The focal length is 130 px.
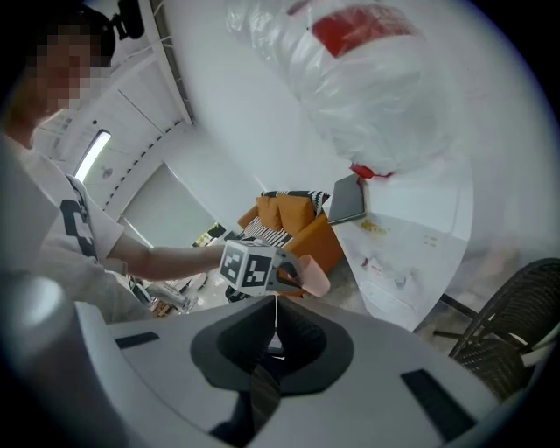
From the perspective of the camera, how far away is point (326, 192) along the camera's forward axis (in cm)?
82.3

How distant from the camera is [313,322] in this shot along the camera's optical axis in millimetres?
64

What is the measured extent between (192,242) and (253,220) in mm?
1806

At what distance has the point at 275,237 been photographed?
1.340 metres

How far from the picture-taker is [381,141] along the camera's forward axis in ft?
0.463

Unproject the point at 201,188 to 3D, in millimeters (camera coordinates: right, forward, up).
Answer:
(-1620, 2541, 869)

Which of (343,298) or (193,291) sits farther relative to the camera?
(193,291)

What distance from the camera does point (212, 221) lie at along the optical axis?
9.490 ft

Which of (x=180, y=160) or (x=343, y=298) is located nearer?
(x=343, y=298)

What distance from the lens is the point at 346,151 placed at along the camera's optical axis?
7.88 inches

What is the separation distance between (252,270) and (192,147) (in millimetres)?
3227

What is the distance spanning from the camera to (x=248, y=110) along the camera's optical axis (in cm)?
75.6

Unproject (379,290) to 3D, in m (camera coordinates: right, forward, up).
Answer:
(0.384, 0.400, -0.230)

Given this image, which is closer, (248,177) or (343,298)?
(343,298)

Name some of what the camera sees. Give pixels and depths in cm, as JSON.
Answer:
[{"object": "cup", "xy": [312, 276], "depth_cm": 29.0}]

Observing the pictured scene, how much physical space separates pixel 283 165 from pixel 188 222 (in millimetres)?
2721

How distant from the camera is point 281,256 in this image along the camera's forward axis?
0.268 meters

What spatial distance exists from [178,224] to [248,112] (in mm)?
2890
